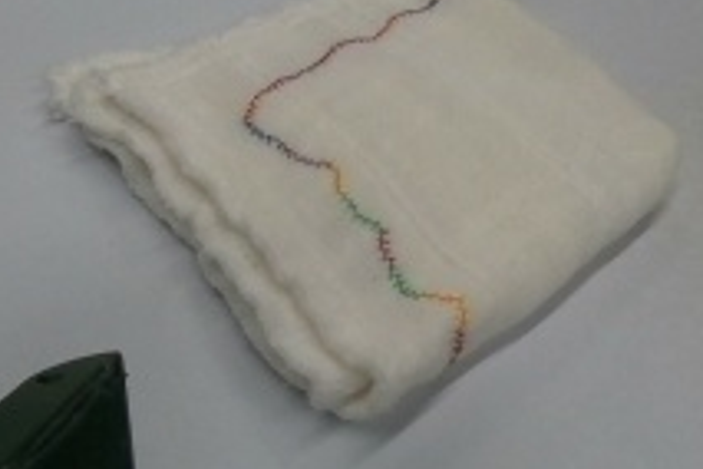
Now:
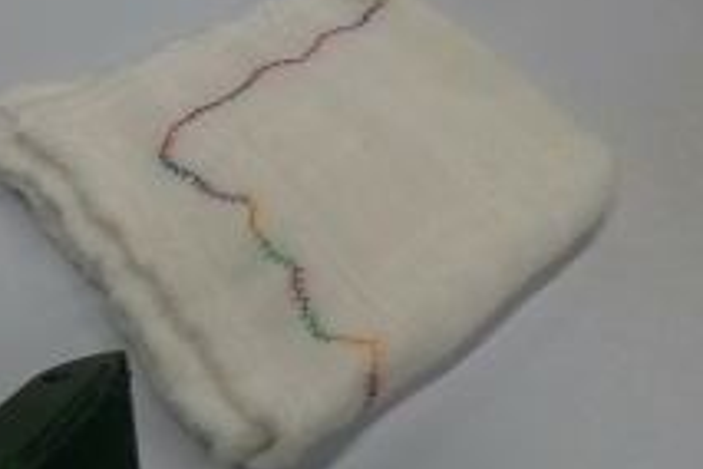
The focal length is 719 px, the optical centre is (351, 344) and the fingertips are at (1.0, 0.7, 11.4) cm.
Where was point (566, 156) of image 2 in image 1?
[633, 136]
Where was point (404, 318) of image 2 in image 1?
[488, 279]
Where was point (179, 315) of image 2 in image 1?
[273, 268]
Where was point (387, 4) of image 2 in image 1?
out of view
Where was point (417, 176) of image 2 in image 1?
[493, 149]
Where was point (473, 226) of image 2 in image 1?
[549, 197]
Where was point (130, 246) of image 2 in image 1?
[221, 203]
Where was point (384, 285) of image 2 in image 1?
[467, 248]
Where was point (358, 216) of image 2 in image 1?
[438, 184]
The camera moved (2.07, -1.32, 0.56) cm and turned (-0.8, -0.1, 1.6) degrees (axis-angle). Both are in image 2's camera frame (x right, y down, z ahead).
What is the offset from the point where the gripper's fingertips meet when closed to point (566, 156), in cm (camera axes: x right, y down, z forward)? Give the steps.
In image 1: (633, 136)
Lens distortion: small
Corrected for the turn = (633, 136) rotated by (0.8, 0.1, -1.6) degrees = (630, 117)
Disparity in x = 630 - 566 = 64 px
Pixels from centre = 630 - 351 = 279 px
Depth = (focal length * move right - pixels from centre * move ahead) / disparity = (719 * 2.07 - 279 * 0.56) / 64 = (1488.33 - 156.24) / 64 = 1332.09 / 64 = 20.8 cm
Right of the camera = (x - centre x) * depth / focal length = (566 - 351) * 20.8 / 719 = 6.2 cm
Down from the camera = (y - centre y) * depth / focal length = (156 - 344) * 20.8 / 719 = -5.4 cm
From the fingertips = (right, down, depth) - fingertips = (6.2, -5.4, 20.8) - (1.0, 0.7, 11.4) = (5.2, -6.1, 9.4) cm
Would the fingertips close on that exact spot? no
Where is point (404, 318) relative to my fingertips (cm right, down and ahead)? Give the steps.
In image 1: (488, 279)
Lens distortion: small
Corrected for the turn = (488, 279) rotated by (0.8, 0.1, -1.6) degrees = (487, 265)
Disparity in x = 487 - 404 = 83 px
Pixels from centre = 487 - 351 = 136 px
Depth = (focal length * move right - pixels from centre * move ahead) / disparity = (719 * 2.07 - 136 * 0.56) / 83 = (1488.33 - 76.16) / 83 = 1412.17 / 83 = 17.0 cm
Right of the camera = (x - centre x) * depth / focal length = (404 - 351) * 17.0 / 719 = 1.3 cm
Down from the camera = (y - centre y) * depth / focal length = (318 - 344) * 17.0 / 719 = -0.6 cm
From the fingertips = (right, down, depth) - fingertips = (1.3, -0.6, 17.0) - (1.0, 0.7, 11.4) = (0.3, -1.3, 5.6) cm
Would the fingertips close on that exact spot? no
